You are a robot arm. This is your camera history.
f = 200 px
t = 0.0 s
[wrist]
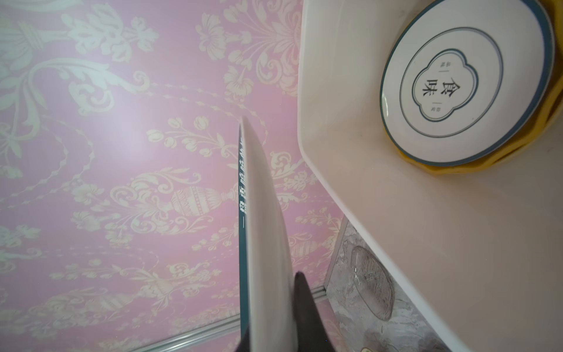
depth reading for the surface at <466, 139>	22.2cm.
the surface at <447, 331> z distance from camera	13.3cm.
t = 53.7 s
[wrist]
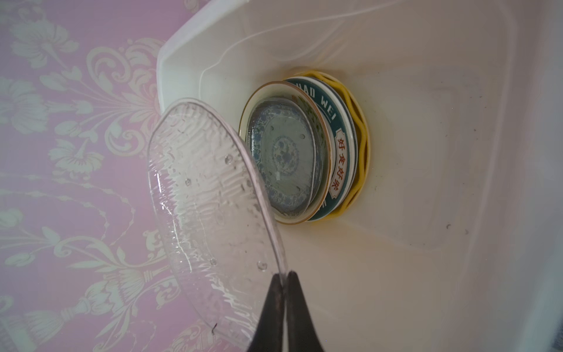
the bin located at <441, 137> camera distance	19.3cm.
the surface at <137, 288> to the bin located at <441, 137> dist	50.3cm.
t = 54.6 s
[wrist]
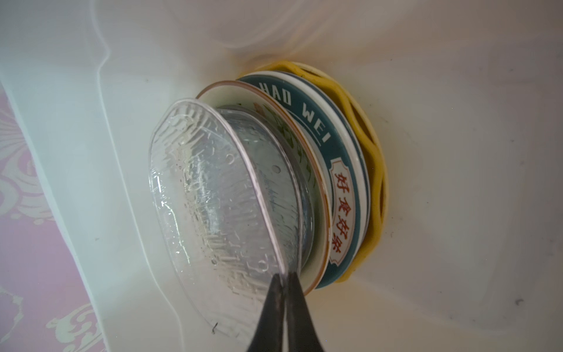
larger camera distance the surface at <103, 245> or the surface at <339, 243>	The surface at <103, 245>.
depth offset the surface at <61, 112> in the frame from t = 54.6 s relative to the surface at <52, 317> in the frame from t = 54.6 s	-6.7cm.
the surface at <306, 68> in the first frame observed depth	29.3cm.
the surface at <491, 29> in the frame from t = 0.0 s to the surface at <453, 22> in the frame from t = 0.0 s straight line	3.9cm.
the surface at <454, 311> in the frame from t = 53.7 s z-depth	21.1cm.
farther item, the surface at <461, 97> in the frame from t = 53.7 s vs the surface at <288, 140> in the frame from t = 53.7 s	The surface at <288, 140> in the frame from t = 53.7 s.
